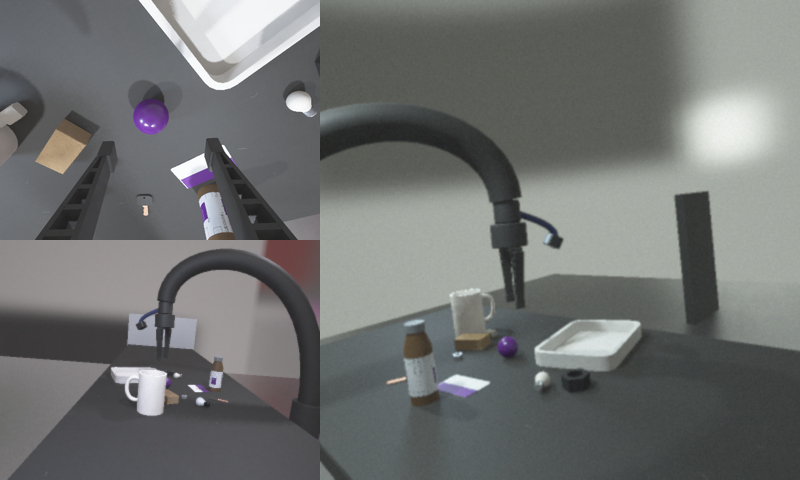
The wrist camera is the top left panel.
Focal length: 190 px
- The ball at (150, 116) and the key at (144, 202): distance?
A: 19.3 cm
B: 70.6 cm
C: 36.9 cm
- A
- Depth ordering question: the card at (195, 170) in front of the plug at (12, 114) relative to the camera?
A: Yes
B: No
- B
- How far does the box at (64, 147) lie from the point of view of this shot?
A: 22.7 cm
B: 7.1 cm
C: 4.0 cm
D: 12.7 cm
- A
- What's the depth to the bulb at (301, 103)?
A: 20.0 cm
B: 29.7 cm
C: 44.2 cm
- A
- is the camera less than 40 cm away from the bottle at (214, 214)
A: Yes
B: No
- A
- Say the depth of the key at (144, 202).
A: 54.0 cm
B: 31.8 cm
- B
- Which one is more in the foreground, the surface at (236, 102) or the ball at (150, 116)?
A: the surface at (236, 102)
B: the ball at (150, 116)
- B
